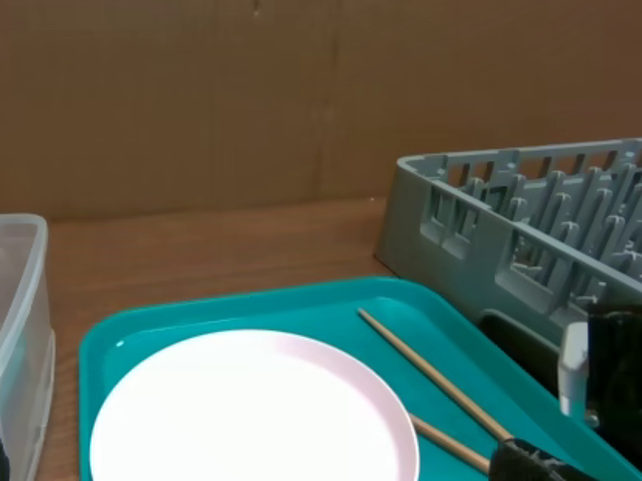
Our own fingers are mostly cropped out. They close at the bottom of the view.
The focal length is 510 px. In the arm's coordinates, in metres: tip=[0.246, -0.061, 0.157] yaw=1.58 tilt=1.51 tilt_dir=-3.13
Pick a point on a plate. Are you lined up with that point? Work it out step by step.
Plate: at (255, 444)
Going straight down, the gripper lands: below the image
Offset right in the image ~ 0.010 m
Offset up in the image ~ 0.150 m
Image right, in the arm's axes = (cos(yaw), sin(yaw)) = (cos(1.58), sin(1.58)) = (-0.009, 1.000)
Image up, in the arm's axes = (-sin(yaw), cos(yaw)) = (-1.000, -0.009)
Move = offset right * image right + offset up * image up = 0.010 * (-0.009, 1.000) + 0.150 * (-1.000, -0.009) = (-0.150, 0.009) m
New position = tip + move = (0.246, -0.061) + (-0.150, 0.009) = (0.096, -0.052) m
Distance to move = sqrt((-0.150)**2 + 0.009**2) = 0.150 m
Lined up (within 0.02 m)? 0.150 >= 0.02, so no
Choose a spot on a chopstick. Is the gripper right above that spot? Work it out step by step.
Chopstick: at (447, 387)
Going straight down, the gripper lands: below the image
Offset right in the image ~ 0.146 m
Offset up in the image ~ 0.207 m
Image right, in the arm's axes = (cos(yaw), sin(yaw)) = (cos(1.58), sin(1.58)) = (-0.009, 1.000)
Image up, in the arm's axes = (-sin(yaw), cos(yaw)) = (-1.000, -0.009)
Move = offset right * image right + offset up * image up = 0.146 * (-0.009, 1.000) + 0.207 * (-1.000, -0.009) = (-0.208, 0.144) m
New position = tip + move = (0.246, -0.061) + (-0.208, 0.144) = (0.038, 0.083) m
Distance to move = sqrt((-0.208)**2 + 0.144**2) = 0.253 m
Lined up (within 0.02 m)? 0.253 >= 0.02, so no
